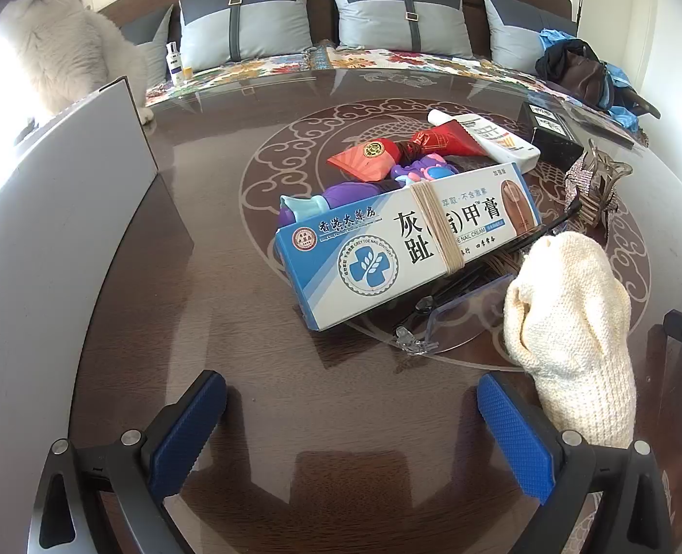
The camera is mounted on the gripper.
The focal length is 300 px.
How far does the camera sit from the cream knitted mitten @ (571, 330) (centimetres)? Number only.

7.7

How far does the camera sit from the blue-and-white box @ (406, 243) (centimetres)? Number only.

11.8

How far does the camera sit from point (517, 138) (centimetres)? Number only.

21.8

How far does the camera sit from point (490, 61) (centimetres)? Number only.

95.5

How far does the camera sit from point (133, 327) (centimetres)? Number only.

13.1

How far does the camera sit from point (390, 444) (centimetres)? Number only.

9.8

